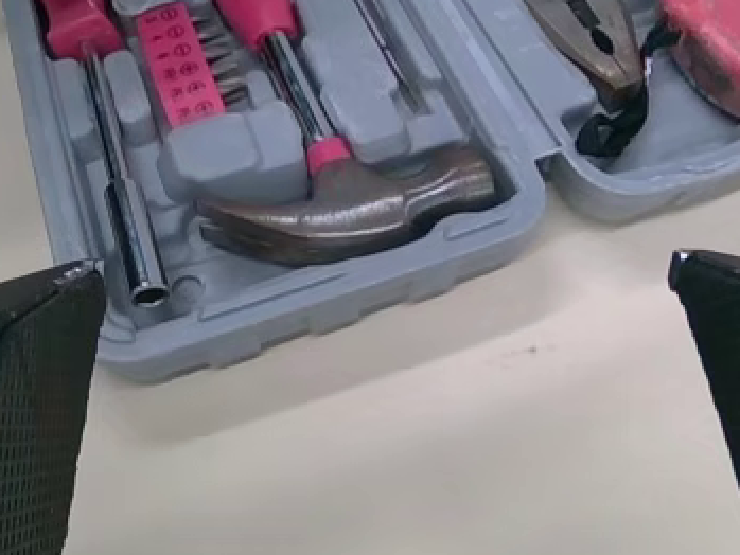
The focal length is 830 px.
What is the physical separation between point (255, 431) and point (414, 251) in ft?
0.19

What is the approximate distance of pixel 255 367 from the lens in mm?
207

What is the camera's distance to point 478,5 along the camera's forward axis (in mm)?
246

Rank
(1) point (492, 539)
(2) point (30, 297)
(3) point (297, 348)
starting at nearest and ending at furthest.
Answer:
(2) point (30, 297) → (1) point (492, 539) → (3) point (297, 348)

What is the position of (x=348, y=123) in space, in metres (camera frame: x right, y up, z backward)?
(-0.006, 0.042, -0.225)

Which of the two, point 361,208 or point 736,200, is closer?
point 361,208

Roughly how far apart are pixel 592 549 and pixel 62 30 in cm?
19.4

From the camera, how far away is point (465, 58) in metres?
0.23

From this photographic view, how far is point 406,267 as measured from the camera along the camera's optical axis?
0.20 meters

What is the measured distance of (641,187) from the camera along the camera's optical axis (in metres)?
0.21

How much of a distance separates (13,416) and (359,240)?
0.461ft

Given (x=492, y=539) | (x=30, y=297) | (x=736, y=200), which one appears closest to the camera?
(x=30, y=297)

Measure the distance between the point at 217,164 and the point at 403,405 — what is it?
78 mm

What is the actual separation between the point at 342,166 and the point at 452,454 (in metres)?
0.08

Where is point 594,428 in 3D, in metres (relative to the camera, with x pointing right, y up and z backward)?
(0.051, -0.034, -0.199)

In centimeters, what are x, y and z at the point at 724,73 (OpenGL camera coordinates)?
(9.8, 5.7, -23.3)

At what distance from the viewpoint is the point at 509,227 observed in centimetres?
20.7

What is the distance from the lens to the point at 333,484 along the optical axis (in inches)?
7.56

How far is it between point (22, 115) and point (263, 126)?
78 millimetres

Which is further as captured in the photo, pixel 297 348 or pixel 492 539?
pixel 297 348

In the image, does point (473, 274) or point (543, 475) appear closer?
point (543, 475)

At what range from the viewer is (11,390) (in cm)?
7.1

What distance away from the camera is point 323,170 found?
8.53 inches
